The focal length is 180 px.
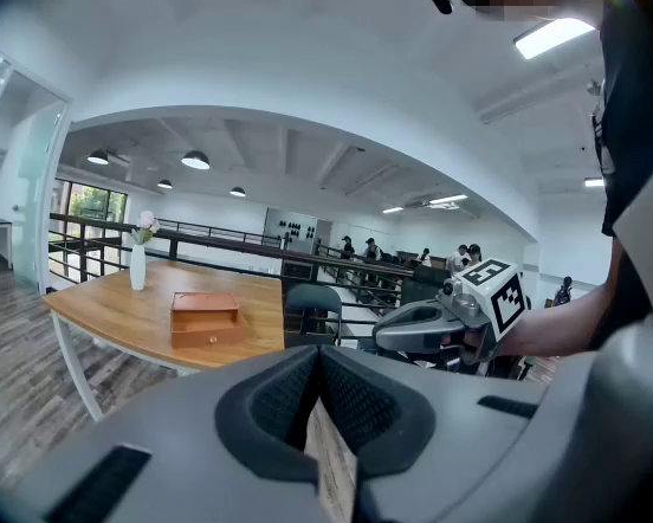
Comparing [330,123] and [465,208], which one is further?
[465,208]

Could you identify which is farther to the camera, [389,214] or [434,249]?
[389,214]

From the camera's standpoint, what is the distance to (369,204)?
6.595 metres

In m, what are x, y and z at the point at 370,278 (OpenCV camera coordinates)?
(1.052, 0.407, 4.164)

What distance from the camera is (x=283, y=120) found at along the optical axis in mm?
1449

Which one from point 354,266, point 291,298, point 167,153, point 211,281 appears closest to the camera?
point 211,281

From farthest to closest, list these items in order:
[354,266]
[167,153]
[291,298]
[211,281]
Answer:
[167,153] → [354,266] → [291,298] → [211,281]

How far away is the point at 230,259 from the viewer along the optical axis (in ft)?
17.741

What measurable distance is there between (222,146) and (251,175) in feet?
5.170

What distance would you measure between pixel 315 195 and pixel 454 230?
5.052 m

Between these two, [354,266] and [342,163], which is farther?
[342,163]

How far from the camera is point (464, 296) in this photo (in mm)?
207

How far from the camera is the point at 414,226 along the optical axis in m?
6.077

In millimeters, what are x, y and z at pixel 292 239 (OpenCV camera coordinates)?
(-1291, -844, 6720)

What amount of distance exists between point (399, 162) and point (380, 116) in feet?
1.905

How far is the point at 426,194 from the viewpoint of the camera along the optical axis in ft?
17.550

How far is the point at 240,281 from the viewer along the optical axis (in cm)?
118.7

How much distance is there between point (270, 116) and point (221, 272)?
1.530 metres

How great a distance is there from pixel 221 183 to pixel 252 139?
7.845 ft

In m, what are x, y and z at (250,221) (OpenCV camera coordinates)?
(-2.943, -1.541, 6.460)

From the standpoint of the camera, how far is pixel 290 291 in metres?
1.370

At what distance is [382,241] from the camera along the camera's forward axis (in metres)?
6.590

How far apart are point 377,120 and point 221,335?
2.243 meters
